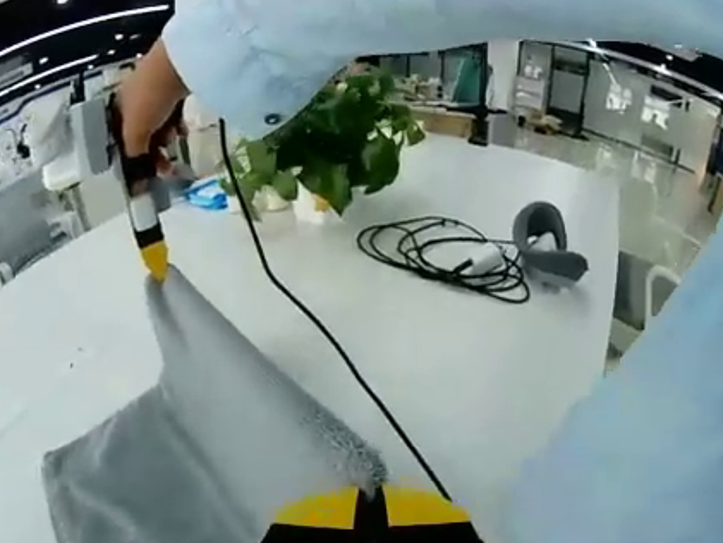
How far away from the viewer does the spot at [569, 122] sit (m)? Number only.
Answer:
5.429
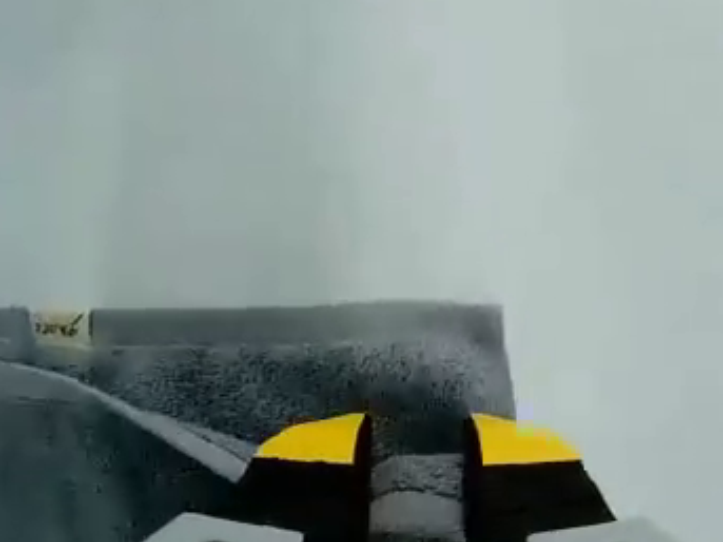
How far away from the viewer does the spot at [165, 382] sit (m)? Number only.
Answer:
0.150
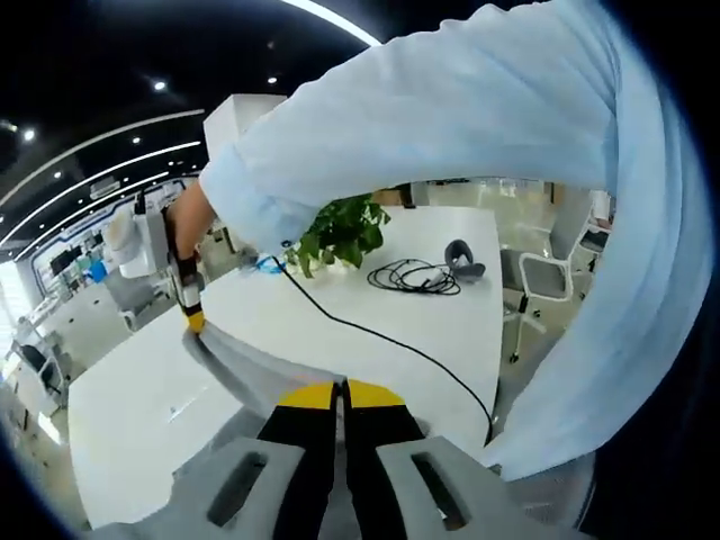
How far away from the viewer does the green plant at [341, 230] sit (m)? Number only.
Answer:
0.764
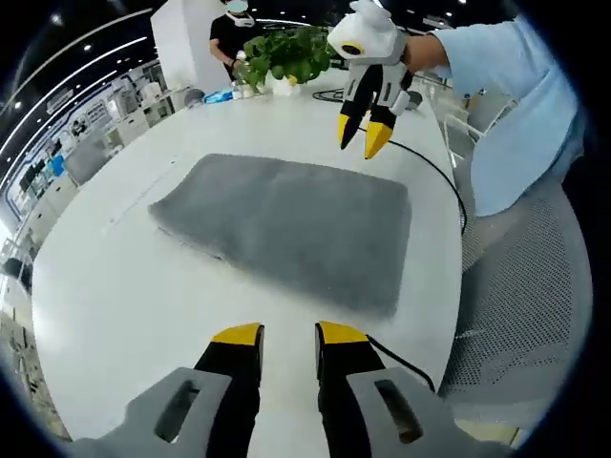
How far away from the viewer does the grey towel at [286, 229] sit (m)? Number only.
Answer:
0.239
